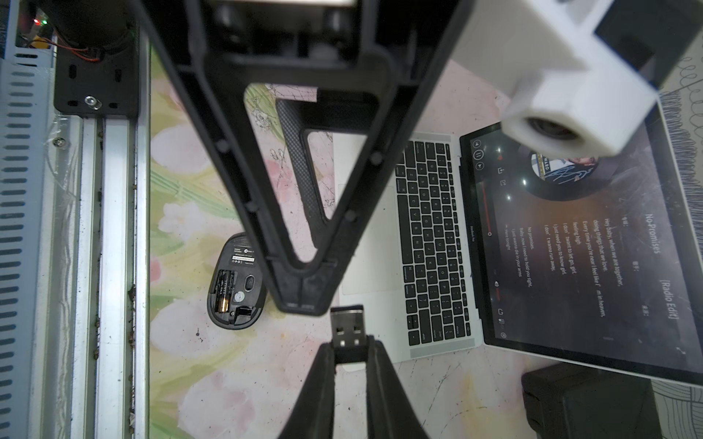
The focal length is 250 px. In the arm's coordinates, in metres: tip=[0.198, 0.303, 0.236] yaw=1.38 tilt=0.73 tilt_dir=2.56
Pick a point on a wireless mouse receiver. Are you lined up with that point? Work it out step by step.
Wireless mouse receiver: at (345, 323)
Where the gripper would land, going straight down: (349, 354)
Gap right in the image: about -0.004 m
Gap up in the image: about 0.012 m
Image right, in the arm's axes = (cos(yaw), sin(yaw)) = (cos(1.38), sin(1.38)) = (0.190, 0.982)
Image up, in the arm's axes = (-sin(yaw), cos(yaw)) = (-0.982, 0.190)
Move = gap right * image right + gap up * image up = -0.004 * (0.190, 0.982) + 0.012 * (-0.982, 0.190) = (-0.013, -0.002) m
Target = tip + move = (0.198, 0.303) + (-0.013, -0.002) = (0.185, 0.301) m
Distance to move = sqrt((-0.013)^2 + (-0.002)^2) = 0.013 m
Lined up (within 0.02 m)? 0.013 < 0.02, so yes
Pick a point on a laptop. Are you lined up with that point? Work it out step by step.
Laptop: at (430, 236)
Where the gripper would land, going straight down: (349, 354)
Gap right in the image: about 0.195 m
Gap up in the image: about 0.075 m
Image right, in the arm's axes = (cos(yaw), sin(yaw)) = (cos(1.38), sin(1.38)) = (0.190, 0.982)
Image up, in the arm's axes = (-sin(yaw), cos(yaw)) = (-0.982, 0.190)
Move = gap right * image right + gap up * image up = 0.195 * (0.190, 0.982) + 0.075 * (-0.982, 0.190) = (-0.037, 0.206) m
Target = tip + move = (0.198, 0.303) + (-0.037, 0.206) = (0.161, 0.509) m
Distance to move = sqrt((-0.037)^2 + 0.206^2) = 0.209 m
Lined up (within 0.02 m)? 0.209 >= 0.02, so no
